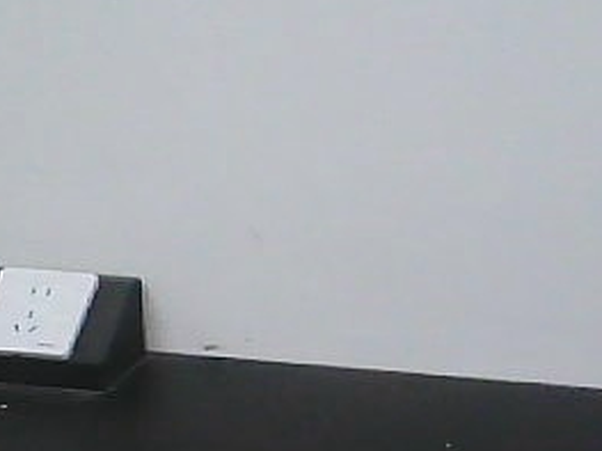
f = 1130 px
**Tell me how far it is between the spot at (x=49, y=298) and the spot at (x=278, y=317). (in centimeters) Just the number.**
19.0

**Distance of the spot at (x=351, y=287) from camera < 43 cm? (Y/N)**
N

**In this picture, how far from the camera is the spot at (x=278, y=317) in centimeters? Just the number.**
96.7

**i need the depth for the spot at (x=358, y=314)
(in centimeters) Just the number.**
94.9

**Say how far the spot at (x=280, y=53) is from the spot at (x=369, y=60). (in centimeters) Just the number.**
7.0

